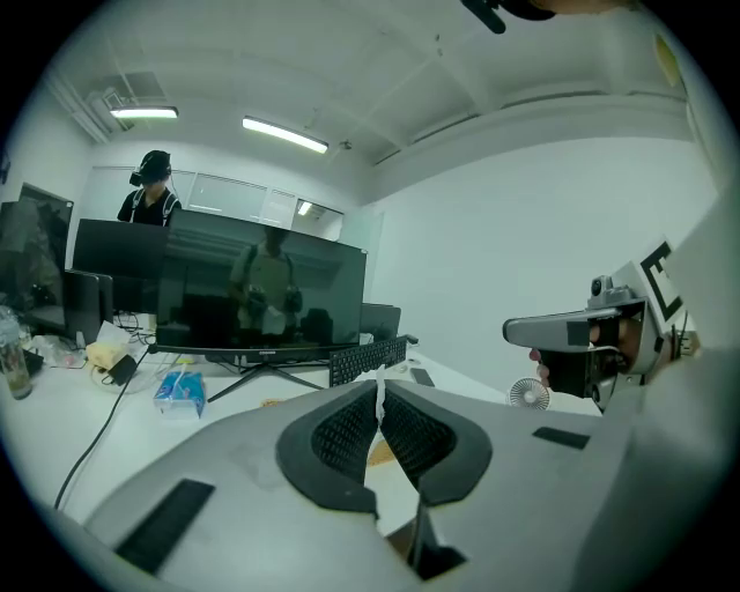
### Which one is farther, camera-wise: the spot at pixel (274, 148) or the spot at pixel (290, 343)?
Given the spot at pixel (274, 148) and the spot at pixel (290, 343), the farther one from the lens is the spot at pixel (274, 148).

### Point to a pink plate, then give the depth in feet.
This photo doesn't show any pink plate.

